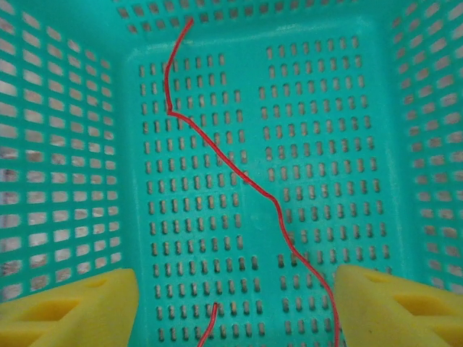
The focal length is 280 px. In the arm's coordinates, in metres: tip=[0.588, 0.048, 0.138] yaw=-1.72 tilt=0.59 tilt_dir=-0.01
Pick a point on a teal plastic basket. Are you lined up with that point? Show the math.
Teal plastic basket: at (330, 97)
Spot straight below the gripper: (248, 245)
Gap right in the image ≈ 0.061 m
Gap up in the image ≈ 0.103 m
Image right, in the arm's axes = (cos(yaw), sin(yaw)) = (cos(-1.72), sin(-1.72)) = (-0.149, -0.989)
Image up, in the arm's axes = (-sin(yaw), cos(yaw)) = (0.989, -0.149)
Move = gap right * image right + gap up * image up = 0.061 * (-0.149, -0.989) + 0.103 * (0.989, -0.149) = (0.093, -0.076) m
Goal = tip + move = (0.588, 0.048) + (0.093, -0.076) = (0.681, -0.028) m
Distance to move = sqrt(0.093^2 + (-0.076)^2) = 0.120 m
Lined up (within 0.02 m)? 0.120 >= 0.02, so no
